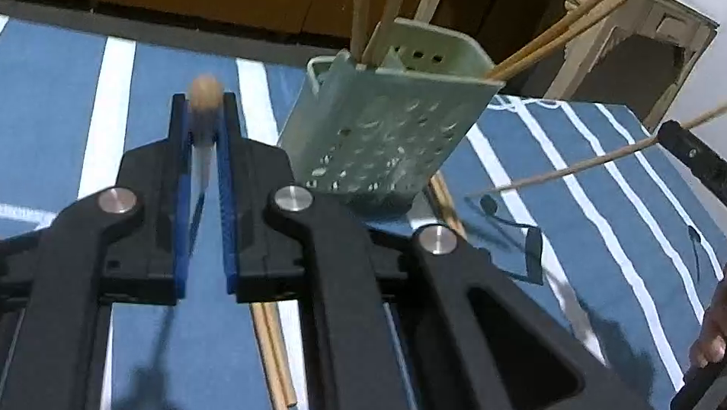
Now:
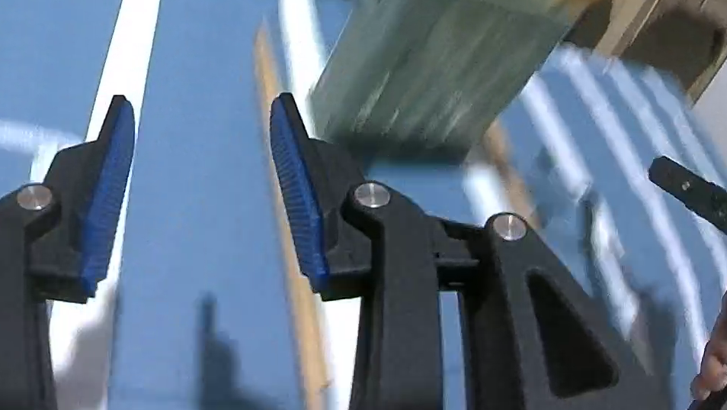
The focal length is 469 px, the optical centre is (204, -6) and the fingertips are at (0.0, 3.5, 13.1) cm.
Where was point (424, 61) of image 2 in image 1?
[365, 129]
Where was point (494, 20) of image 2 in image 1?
[426, 91]
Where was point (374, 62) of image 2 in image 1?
[322, 132]
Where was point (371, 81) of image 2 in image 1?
[320, 148]
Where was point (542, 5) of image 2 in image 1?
[469, 74]
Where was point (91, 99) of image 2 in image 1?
[77, 179]
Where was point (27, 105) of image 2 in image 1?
[21, 189]
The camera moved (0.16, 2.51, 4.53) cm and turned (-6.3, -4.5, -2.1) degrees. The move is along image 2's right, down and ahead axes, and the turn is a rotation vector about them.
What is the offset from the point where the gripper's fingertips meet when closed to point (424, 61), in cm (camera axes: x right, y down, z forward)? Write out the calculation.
Match in image 1: (365, 129)
Lens distortion: too large to triangulate
Depth ~ 23.7 cm
Right of the camera ~ 12.1 cm
Down from the camera ~ 3.7 cm
From the fingertips = (right, down, depth) - fingertips = (12.1, 3.7, 23.7) - (0.0, 3.5, 13.1) = (12.1, 0.2, 10.6) cm
Would the fingertips close on that exact spot? no
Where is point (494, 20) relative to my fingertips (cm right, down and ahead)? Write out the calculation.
Match in image 1: (426, 91)
Lens distortion: too large to triangulate
Depth ~ 21.5 cm
Right of the camera ~ 15.4 cm
Down from the camera ~ 1.4 cm
From the fingertips = (right, down, depth) - fingertips = (15.4, 1.4, 21.5) - (0.0, 3.5, 13.1) = (15.4, -2.1, 8.4) cm
Would the fingertips close on that exact spot? no
